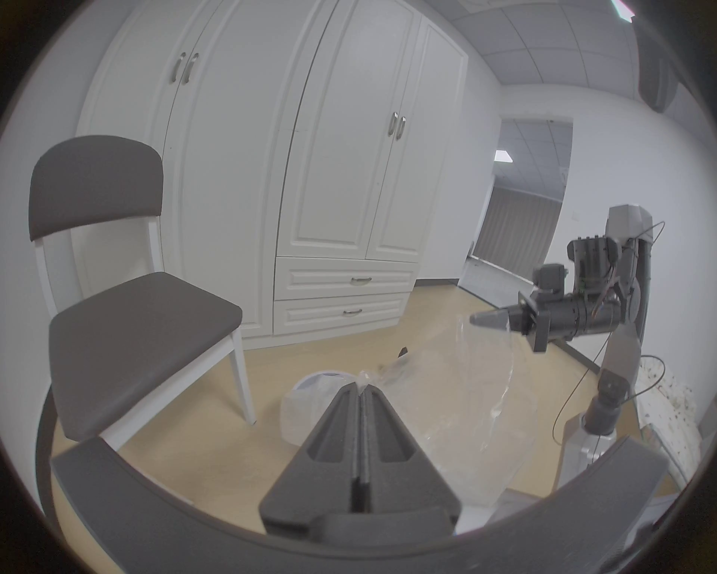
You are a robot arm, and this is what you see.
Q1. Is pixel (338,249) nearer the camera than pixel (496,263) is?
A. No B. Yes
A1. B. Yes

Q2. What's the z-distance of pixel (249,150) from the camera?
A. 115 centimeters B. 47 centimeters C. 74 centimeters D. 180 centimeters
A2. B. 47 centimeters

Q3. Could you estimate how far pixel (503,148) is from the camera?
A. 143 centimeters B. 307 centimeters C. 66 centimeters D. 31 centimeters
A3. B. 307 centimeters

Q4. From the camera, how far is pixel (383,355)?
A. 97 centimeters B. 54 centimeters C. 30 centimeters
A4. A. 97 centimeters

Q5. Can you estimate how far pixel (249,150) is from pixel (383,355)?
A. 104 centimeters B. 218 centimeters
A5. A. 104 centimeters

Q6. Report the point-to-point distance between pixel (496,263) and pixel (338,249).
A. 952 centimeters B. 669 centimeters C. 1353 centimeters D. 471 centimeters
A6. B. 669 centimeters

